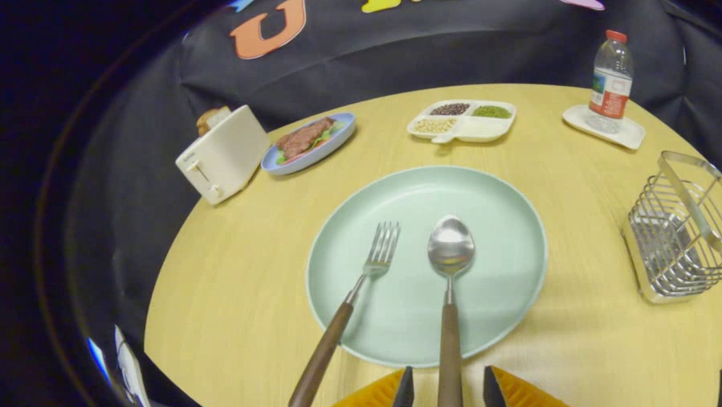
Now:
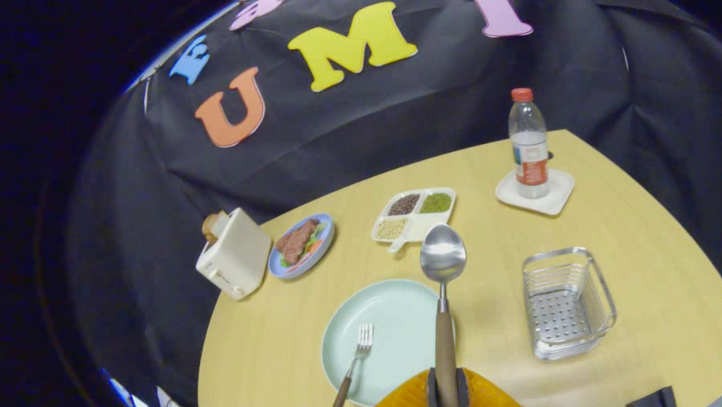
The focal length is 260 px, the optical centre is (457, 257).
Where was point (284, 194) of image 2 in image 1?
[300, 105]
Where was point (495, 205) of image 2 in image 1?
[563, 128]
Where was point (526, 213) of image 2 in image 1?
[601, 142]
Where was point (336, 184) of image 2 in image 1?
[360, 100]
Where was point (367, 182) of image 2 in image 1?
[400, 96]
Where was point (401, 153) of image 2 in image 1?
[442, 77]
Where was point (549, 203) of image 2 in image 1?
[624, 139]
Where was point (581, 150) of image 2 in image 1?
[641, 113]
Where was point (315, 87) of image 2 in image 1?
[366, 8]
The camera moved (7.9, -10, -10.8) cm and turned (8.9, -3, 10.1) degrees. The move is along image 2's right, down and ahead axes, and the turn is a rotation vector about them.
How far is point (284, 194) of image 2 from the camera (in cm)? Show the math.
In image 1: (300, 105)
Lens distortion: too large to triangulate
Depth by eye: about 78.1 cm
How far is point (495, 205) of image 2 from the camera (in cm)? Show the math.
In image 1: (563, 128)
Lens distortion: too large to triangulate
Depth by eye: about 48.3 cm
